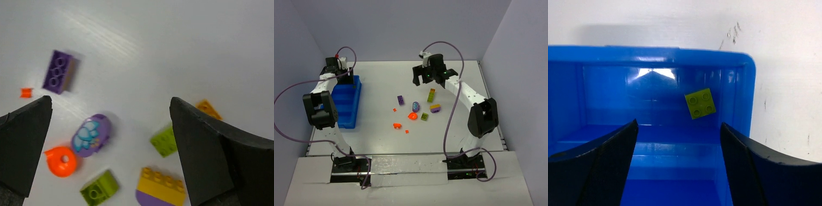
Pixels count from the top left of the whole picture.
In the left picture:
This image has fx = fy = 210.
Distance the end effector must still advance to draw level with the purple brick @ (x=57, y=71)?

0.133 m

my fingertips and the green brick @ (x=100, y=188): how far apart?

0.223 m

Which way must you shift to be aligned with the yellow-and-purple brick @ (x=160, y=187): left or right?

right

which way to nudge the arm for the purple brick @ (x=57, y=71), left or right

left

